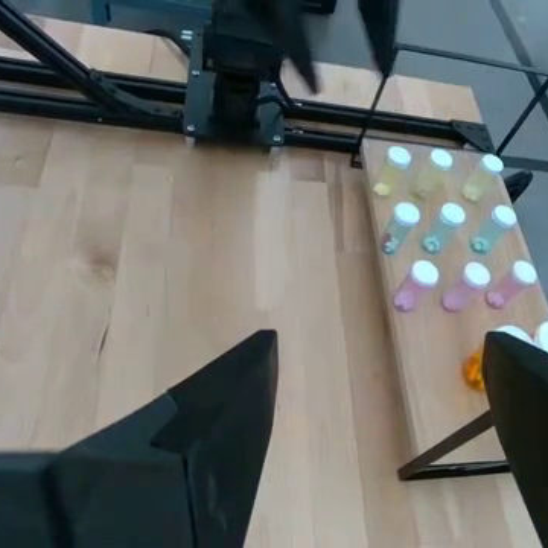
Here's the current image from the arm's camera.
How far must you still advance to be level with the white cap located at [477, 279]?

Looking down the gripper's axis, the fingertips are behind the white cap located at [477, 279] by 353 millimetres.

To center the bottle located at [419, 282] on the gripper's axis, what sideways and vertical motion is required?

To center the bottle located at [419, 282] on the tool axis, the gripper moves 71 millimetres to the right and 119 millimetres down.

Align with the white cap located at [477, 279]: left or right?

The white cap located at [477, 279] is positioned to the gripper's right.

